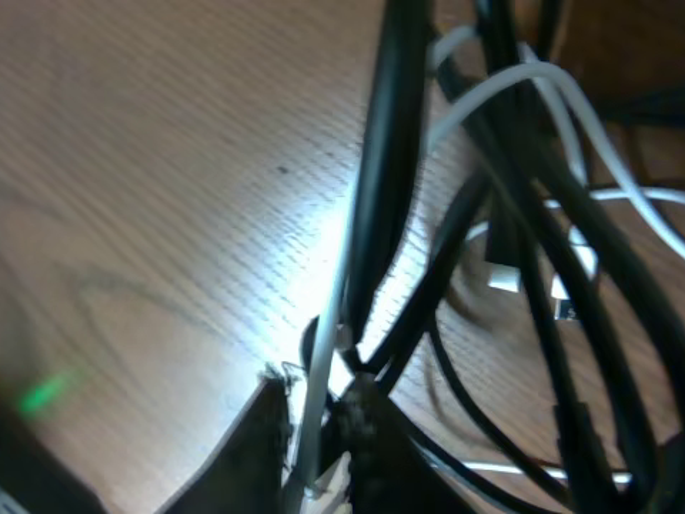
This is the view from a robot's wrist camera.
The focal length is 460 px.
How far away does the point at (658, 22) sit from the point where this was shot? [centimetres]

About 12.5 centimetres

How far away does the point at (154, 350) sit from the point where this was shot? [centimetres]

About 23.2 centimetres

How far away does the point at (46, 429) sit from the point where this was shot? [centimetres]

About 29.7 centimetres

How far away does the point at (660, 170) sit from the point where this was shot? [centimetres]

About 13.6 centimetres

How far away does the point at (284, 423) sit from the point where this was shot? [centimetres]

About 8.2 centimetres

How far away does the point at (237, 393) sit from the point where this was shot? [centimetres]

About 22.2 centimetres

